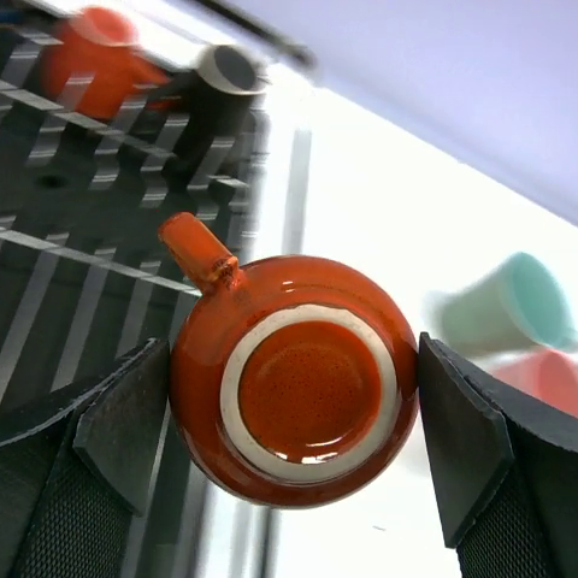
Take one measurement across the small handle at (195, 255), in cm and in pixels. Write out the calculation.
Physical span ≈ 1.4 cm
Edge pixels: (181, 269), (216, 236)
Span in the image = √((216 - 181)² + (269 - 236)²) = 48 px
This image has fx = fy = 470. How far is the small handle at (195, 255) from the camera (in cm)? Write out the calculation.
Depth = focal length × physical span / span in the image = 470 × 1.4 / 48 = 13.7 cm
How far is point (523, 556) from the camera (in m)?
0.074
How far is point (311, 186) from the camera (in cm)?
51.6
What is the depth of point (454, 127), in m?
0.670
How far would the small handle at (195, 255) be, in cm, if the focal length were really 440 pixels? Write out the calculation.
Depth = focal length × physical span / span in the image = 440 × 1.4 / 48 = 12.8 cm
